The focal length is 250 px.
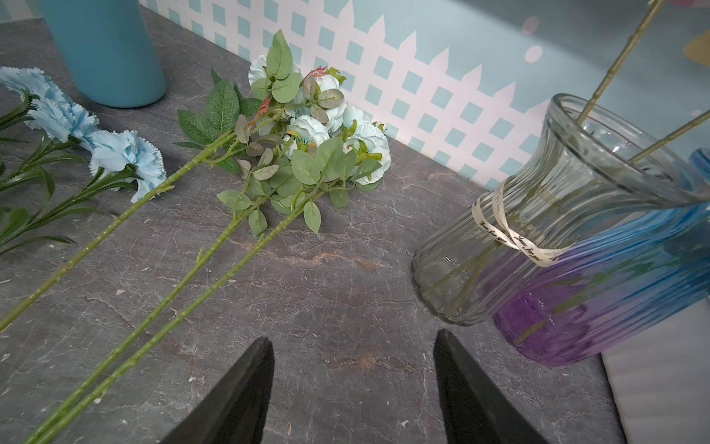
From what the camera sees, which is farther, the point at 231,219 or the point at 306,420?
the point at 231,219

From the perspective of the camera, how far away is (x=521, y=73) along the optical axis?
1.312ft

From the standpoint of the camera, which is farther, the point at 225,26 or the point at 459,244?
the point at 225,26

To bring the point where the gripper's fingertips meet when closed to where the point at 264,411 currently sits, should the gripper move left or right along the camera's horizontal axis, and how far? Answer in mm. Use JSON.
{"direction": "left", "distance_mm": 31}

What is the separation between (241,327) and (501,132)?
0.51 meters

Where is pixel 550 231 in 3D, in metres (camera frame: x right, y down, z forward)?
(0.153, 0.011, 0.189)

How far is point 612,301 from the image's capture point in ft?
0.73

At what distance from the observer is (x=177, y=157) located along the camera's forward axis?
0.32m

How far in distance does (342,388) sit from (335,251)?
0.14m

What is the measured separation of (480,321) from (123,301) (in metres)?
0.35

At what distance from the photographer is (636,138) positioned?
0.612ft

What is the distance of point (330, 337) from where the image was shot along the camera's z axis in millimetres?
249

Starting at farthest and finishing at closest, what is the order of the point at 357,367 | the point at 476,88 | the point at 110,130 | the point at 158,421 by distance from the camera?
the point at 476,88
the point at 110,130
the point at 357,367
the point at 158,421

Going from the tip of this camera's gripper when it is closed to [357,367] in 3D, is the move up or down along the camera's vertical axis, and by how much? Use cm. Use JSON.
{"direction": "down", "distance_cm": 8.6}

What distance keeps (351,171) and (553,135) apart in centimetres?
21.4

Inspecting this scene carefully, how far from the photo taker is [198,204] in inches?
11.52

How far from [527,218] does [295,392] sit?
233mm

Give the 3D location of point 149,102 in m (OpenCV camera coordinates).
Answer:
(-0.286, -0.149, 0.354)

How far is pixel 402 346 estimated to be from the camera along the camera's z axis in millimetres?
264

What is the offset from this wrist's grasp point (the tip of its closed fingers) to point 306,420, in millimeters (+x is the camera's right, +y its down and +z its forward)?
(-36, 108, 111)

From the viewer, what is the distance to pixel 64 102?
0.844ft

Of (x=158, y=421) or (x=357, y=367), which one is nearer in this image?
(x=158, y=421)

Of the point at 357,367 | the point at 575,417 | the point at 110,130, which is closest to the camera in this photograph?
the point at 357,367

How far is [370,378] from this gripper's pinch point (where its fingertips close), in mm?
172

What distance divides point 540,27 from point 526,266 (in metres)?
0.35

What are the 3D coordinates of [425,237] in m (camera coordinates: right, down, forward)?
(0.113, 0.031, 0.367)

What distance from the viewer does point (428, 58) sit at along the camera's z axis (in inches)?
17.06
